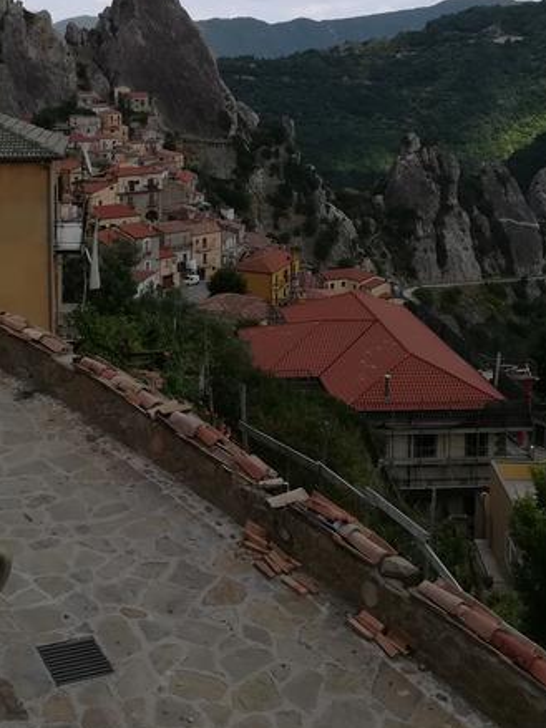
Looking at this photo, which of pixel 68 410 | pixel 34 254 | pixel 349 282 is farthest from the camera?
pixel 349 282

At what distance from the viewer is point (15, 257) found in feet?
56.3

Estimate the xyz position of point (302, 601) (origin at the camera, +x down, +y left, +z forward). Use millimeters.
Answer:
(1090, -130, 4668)

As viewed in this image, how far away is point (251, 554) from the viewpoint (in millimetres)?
5029

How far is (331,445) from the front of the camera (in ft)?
48.5

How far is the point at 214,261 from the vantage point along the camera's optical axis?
65.6 metres

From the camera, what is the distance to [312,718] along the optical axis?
390 centimetres

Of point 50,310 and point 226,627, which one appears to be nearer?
point 226,627

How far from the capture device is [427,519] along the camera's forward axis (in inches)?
1084

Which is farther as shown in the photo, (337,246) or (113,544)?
(337,246)

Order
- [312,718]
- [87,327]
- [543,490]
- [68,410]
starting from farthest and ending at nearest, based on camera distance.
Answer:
[543,490] > [87,327] > [68,410] > [312,718]

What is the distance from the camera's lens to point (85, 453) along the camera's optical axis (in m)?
6.18

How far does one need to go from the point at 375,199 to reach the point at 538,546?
6890 centimetres

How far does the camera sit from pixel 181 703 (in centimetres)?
391

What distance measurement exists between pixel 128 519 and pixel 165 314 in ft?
39.5

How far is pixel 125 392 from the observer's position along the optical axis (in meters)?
6.37

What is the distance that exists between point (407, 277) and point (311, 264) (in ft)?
25.1

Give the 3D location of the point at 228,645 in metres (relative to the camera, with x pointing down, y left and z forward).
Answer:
(1.20, 0.20, 4.30)

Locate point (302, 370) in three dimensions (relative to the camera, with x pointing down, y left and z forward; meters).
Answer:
(0.17, -1.05, 34.69)

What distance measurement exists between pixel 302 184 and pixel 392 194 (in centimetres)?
737

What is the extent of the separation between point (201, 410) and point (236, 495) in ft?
12.9

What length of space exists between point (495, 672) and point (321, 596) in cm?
99

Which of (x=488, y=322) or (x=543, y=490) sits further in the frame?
(x=488, y=322)
